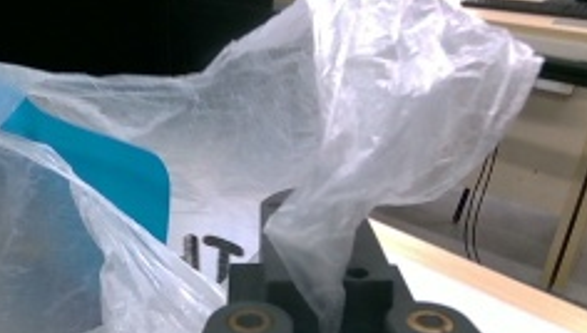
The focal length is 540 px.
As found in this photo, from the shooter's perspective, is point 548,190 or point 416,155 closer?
point 416,155

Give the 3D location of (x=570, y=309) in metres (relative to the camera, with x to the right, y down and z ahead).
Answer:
(0.266, 0.138, 0.529)

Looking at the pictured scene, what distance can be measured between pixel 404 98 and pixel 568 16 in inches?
65.59

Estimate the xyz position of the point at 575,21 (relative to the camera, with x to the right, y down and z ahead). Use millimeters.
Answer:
(738, -380, 1494)

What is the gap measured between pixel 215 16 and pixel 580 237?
1.219m

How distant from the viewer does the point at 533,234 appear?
1.846 m

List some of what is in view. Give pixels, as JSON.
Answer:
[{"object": "packet", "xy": [93, 165]}]

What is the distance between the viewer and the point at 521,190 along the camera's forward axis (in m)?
1.567

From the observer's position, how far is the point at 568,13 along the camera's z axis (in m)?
1.542

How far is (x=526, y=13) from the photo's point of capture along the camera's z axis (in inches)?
62.47

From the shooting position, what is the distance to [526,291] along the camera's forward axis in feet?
1.796

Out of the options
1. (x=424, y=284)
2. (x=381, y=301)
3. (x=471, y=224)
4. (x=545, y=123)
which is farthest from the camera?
(x=471, y=224)

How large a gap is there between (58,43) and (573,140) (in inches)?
56.96

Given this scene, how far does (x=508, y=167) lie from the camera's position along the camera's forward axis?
1561 mm

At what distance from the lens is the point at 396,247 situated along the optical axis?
600mm

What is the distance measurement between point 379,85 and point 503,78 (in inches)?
0.79

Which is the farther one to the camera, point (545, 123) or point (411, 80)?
point (545, 123)

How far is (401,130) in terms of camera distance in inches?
3.41
